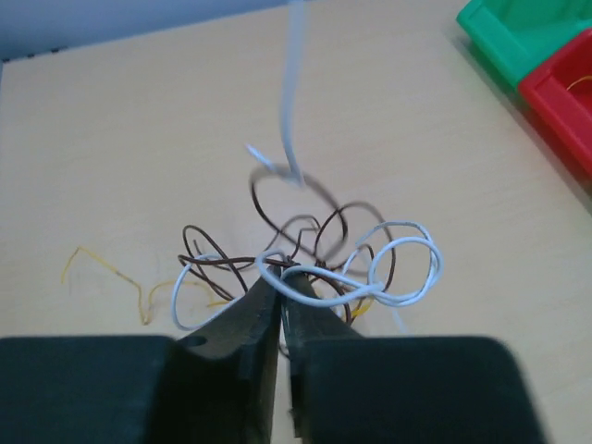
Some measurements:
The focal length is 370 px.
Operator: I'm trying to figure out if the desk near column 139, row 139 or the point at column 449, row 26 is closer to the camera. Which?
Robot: desk near column 139, row 139
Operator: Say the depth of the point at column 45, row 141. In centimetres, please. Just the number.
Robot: 37
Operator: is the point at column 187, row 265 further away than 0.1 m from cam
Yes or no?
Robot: yes
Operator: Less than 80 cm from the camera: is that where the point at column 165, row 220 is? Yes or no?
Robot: yes
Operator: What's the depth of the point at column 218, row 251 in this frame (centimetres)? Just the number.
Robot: 30
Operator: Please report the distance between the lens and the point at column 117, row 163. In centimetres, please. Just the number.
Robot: 35
